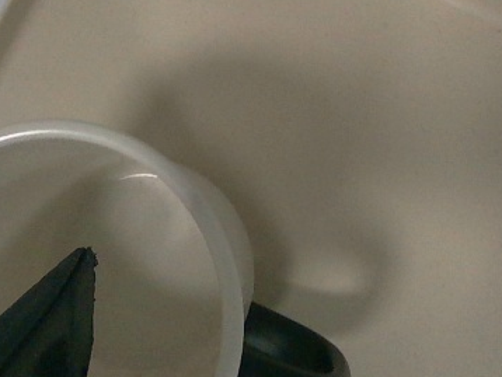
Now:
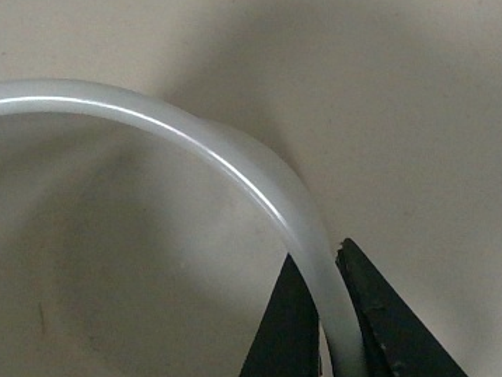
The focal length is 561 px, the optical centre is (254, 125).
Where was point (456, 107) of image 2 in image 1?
[373, 101]
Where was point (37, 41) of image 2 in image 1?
[52, 67]
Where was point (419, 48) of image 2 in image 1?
[344, 59]
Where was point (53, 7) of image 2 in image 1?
[65, 41]
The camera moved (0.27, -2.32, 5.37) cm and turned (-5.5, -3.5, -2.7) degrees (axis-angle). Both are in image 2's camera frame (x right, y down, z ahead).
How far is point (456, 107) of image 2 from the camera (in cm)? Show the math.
Match in image 1: (373, 101)
Lens distortion: small
Without the rotation = (373, 101) rotated by (5.5, 3.5, 2.7) degrees = (413, 52)
Parallax in y = 52 - 107 = -55 px
Pixels from centre = 52 - 125 = -73 px
Depth = (focal length · move down - pixels from centre · move ahead) / parallax = (561 · (-2.32) - (-73) · 5.37) / (-55) = (-1301.52 - (-392.01)) / (-55) = -909.51 / (-55) = 16.5 cm
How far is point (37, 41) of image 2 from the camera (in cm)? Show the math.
Match in image 1: (52, 67)
Lens distortion: small
Without the rotation = (52, 67) rotated by (5.5, 3.5, 2.7) degrees = (91, 5)
Parallax in x = 91 - 37 = 54 px
Pixels from centre = 91 - 254 = -163 px
Depth = (focal length · move right - pixels from centre · move ahead) / parallax = (561 · 0.27 - (-163) · 5.37) / 54 = (151.47 - (-875.31)) / 54 = 1026.78 / 54 = 19.0 cm
